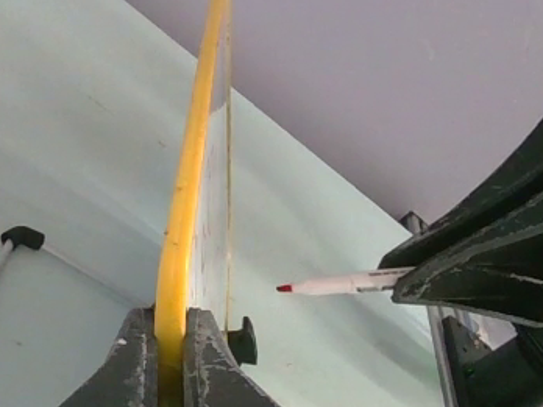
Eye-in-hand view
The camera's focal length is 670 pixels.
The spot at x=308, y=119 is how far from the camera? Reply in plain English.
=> The z-distance from the camera to the spot at x=308, y=119 is 83.9 cm.
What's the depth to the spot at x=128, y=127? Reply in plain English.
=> The depth at the spot at x=128, y=127 is 54.9 cm.
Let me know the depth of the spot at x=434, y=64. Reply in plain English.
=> The spot at x=434, y=64 appears at a camera distance of 79.7 cm.
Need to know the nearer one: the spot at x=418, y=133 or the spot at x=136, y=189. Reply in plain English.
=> Looking at the spot at x=418, y=133 and the spot at x=136, y=189, the camera sits closer to the spot at x=136, y=189.
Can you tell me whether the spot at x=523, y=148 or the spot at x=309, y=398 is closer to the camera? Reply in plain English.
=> Of the spot at x=523, y=148 and the spot at x=309, y=398, the lower depth value goes to the spot at x=523, y=148.
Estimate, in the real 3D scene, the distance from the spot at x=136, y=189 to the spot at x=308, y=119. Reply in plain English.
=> The direct distance between the spot at x=136, y=189 and the spot at x=308, y=119 works out to 38.5 cm.
